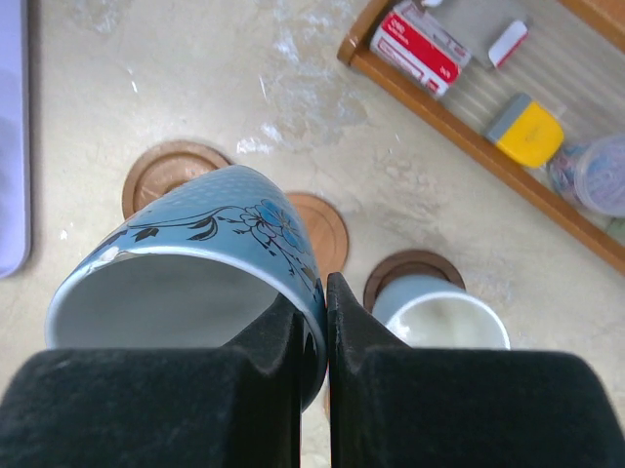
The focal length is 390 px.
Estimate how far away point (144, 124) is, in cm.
33.8
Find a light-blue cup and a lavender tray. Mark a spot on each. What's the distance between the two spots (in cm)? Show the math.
Light-blue cup: pixel (232, 214), depth ≈ 11.9 cm
Lavender tray: pixel (12, 251), depth ≈ 35.3 cm
Difference across the image ≈ 26.0 cm
Depth difference = 35.3 − 11.9 = 23.4 cm
Straight-line distance = √(difference across the image² + depth difference²) = √(26.0² + 23.4²) = 35.0 cm
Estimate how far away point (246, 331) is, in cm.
8.9
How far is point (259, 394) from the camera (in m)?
0.04
